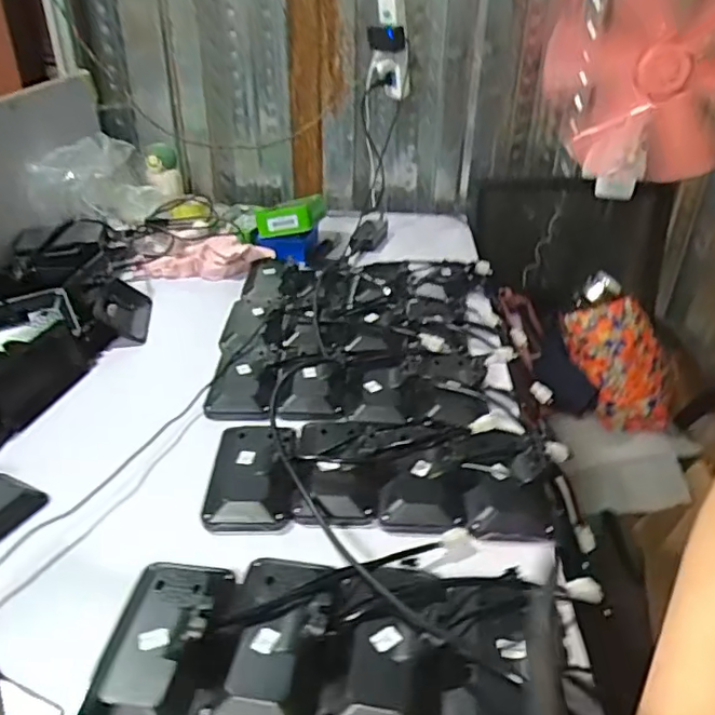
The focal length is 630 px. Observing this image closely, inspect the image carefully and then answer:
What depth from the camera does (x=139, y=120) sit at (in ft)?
4.920

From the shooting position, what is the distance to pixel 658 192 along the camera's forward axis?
4.715 feet

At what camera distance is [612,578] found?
117.9cm

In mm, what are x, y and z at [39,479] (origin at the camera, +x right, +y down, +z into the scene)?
(-366, 140, 723)

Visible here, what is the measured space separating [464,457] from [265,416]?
0.276 meters

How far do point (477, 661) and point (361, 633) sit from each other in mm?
96

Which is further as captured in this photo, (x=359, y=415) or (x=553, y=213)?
(x=553, y=213)

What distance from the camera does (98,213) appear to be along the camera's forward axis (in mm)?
1256

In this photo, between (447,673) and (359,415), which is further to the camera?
(359,415)

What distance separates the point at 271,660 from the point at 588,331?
0.989 m

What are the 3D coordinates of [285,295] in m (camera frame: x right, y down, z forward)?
(-0.123, -0.107, 1.080)

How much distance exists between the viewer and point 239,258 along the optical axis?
1189 millimetres

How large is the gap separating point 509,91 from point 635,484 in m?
0.859

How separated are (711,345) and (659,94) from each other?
28.01 inches

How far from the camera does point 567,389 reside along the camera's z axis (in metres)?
1.245

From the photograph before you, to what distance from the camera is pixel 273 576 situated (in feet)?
1.883

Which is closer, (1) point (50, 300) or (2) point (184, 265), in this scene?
(1) point (50, 300)

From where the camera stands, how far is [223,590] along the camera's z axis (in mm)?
572

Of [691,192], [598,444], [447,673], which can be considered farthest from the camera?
[691,192]

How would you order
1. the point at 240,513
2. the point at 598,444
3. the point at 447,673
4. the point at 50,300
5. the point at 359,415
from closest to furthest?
the point at 447,673 < the point at 240,513 < the point at 359,415 < the point at 50,300 < the point at 598,444

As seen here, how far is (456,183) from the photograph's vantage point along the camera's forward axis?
1614mm

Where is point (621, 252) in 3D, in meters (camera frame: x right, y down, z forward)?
(0.650, -0.259, 1.548)

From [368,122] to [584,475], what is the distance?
903mm
